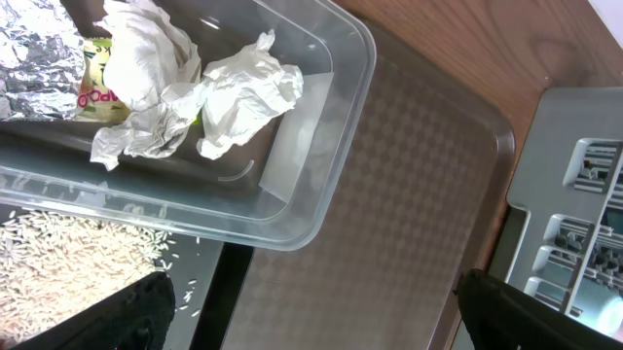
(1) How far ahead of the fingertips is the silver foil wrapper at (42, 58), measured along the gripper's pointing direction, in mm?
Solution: Roughly 113 mm ahead of the tips.
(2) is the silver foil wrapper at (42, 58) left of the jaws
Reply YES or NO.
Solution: YES
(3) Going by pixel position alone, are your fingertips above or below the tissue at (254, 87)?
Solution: In the picture, the fingertips are below the tissue at (254, 87).
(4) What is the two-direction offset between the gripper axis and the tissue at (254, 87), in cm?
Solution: Go 3.4 cm to the left and 3.7 cm up.
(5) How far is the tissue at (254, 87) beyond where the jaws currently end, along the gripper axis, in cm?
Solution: 11.8 cm from the fingertips.
